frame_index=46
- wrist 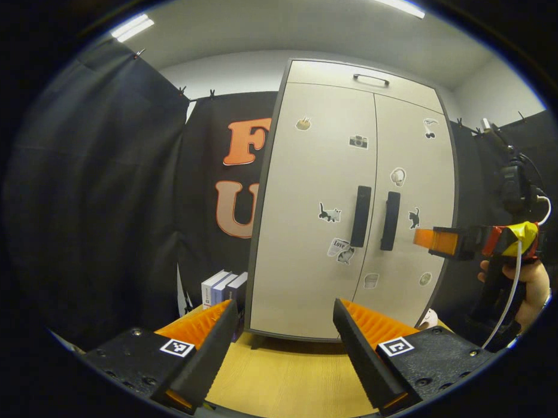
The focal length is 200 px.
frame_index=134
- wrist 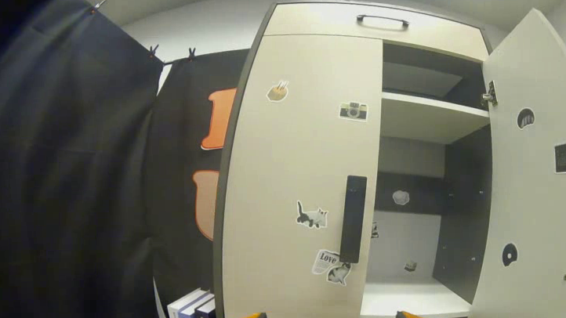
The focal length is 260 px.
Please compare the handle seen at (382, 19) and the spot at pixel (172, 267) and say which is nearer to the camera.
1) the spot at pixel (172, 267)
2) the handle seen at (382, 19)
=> 2) the handle seen at (382, 19)
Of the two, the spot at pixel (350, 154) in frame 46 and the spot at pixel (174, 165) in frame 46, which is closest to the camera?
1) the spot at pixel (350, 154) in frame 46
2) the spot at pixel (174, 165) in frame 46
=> 1) the spot at pixel (350, 154) in frame 46
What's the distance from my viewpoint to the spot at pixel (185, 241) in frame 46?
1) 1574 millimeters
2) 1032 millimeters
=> 2) 1032 millimeters
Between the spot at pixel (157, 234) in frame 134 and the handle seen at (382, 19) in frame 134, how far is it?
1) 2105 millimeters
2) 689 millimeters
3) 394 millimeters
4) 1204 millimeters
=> 4) 1204 millimeters
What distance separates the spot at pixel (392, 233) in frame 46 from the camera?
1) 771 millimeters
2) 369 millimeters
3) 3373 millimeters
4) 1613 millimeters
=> 2) 369 millimeters
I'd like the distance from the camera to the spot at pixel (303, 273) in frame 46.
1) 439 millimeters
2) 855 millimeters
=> 1) 439 millimeters
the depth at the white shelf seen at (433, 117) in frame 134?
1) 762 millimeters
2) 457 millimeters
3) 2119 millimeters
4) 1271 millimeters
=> 2) 457 millimeters
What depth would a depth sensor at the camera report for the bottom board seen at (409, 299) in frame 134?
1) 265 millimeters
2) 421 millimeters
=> 2) 421 millimeters
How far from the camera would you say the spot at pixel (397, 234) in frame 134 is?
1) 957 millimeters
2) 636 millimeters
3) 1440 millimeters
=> 2) 636 millimeters
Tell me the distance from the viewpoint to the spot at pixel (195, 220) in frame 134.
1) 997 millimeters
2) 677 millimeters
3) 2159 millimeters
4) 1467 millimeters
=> 1) 997 millimeters
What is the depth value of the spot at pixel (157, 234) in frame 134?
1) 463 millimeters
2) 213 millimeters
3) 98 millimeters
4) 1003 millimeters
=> 4) 1003 millimeters
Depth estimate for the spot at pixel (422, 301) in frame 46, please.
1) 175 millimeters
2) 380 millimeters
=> 2) 380 millimeters
